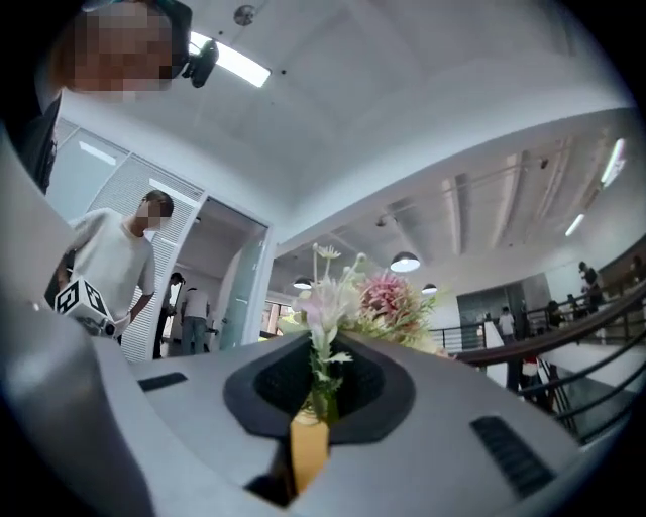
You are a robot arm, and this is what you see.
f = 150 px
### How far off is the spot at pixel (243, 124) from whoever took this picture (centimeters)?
Approximately 156.3 centimeters.

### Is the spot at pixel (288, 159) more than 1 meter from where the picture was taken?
Yes.

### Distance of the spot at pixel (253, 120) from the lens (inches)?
Approximately 60.6 inches.

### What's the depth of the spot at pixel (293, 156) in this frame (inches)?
Approximately 80.9 inches.

